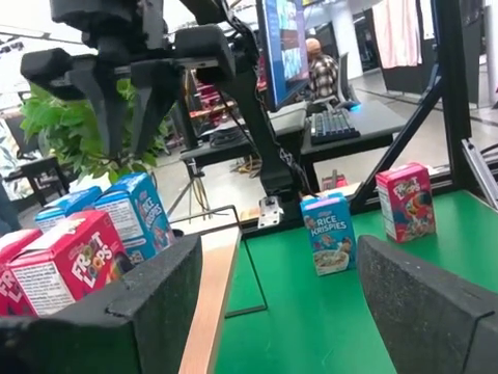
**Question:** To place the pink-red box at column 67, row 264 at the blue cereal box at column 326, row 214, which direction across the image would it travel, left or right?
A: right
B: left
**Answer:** A

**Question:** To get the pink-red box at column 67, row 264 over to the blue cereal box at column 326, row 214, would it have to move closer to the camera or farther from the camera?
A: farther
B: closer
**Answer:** A

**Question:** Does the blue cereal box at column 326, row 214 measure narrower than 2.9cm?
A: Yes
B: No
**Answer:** B

